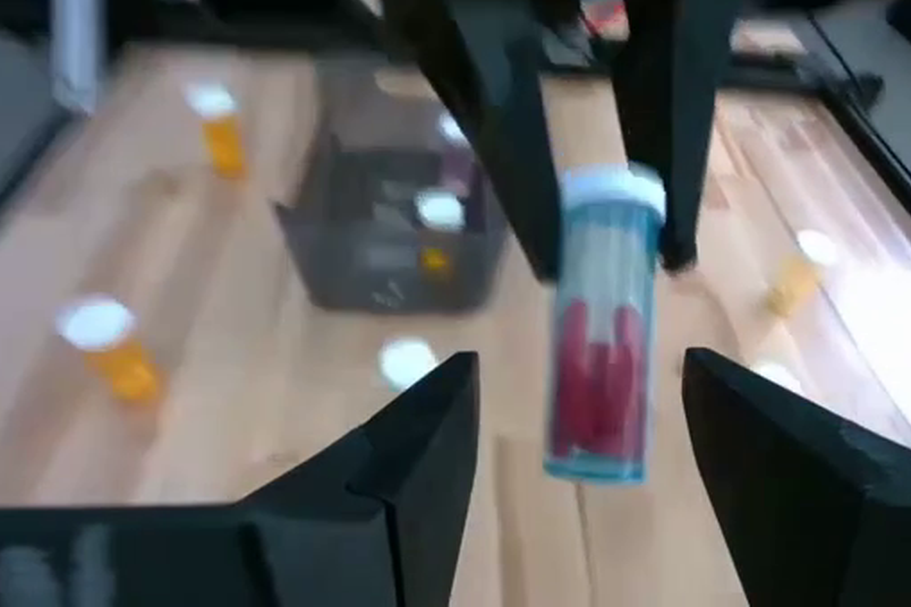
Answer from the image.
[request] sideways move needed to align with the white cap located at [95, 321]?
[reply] It comes to 22.4 cm to the left.
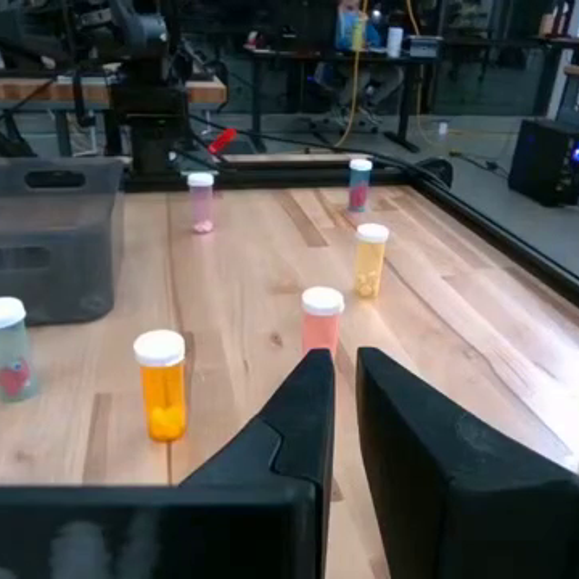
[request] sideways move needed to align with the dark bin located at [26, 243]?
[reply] It comes to 20.5 cm to the left.
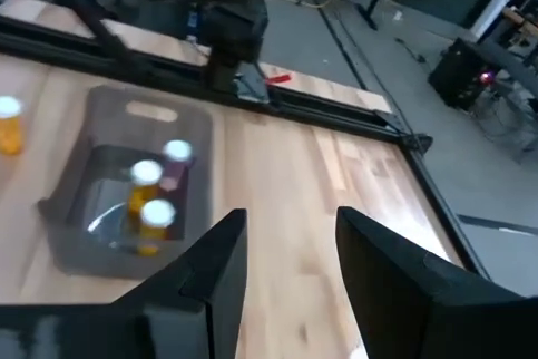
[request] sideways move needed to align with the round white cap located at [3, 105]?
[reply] It comes to 27.4 cm to the left.
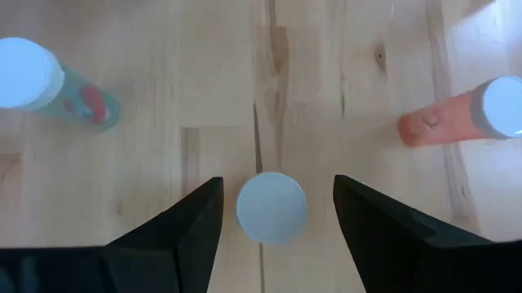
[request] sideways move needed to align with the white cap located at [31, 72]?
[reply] It comes to 9.2 cm to the left.
